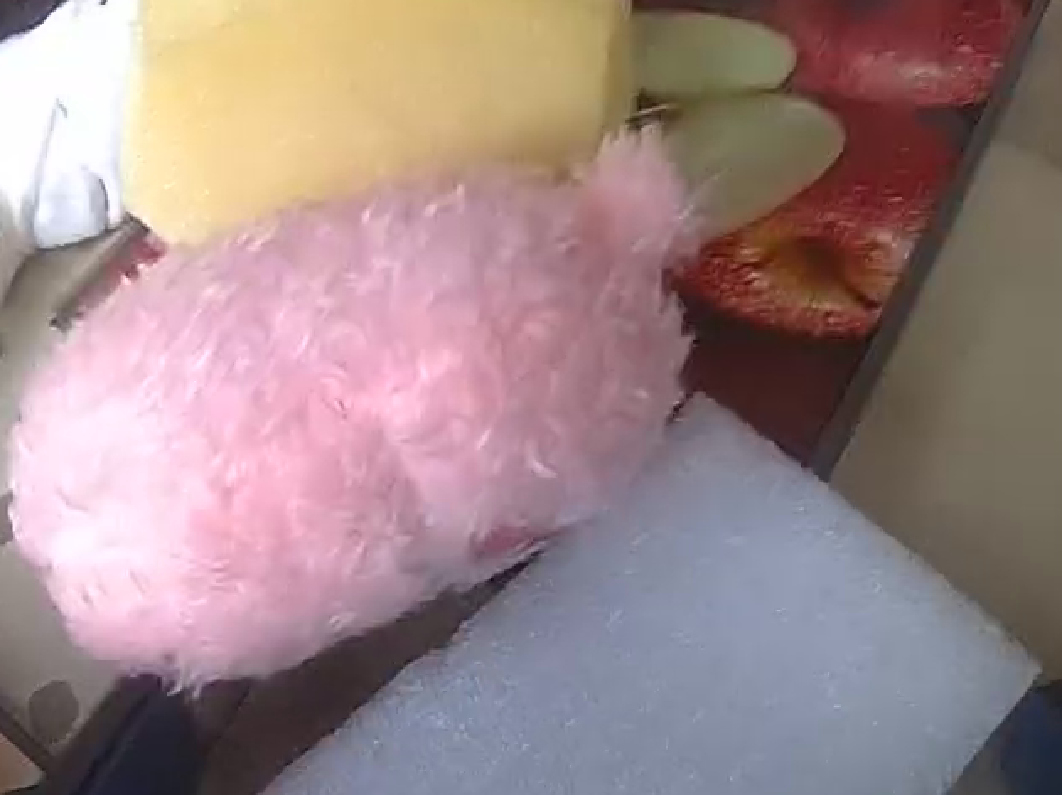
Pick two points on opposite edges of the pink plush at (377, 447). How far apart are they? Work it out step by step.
Actual size ≈ 3.8 cm
Opposite edges: (296, 209), (428, 595)
Size in pixels = √((428 - 296)² + (595 - 209)²) = 408 px
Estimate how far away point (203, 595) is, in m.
0.086
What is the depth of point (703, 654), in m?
0.104
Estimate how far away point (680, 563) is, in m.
0.109
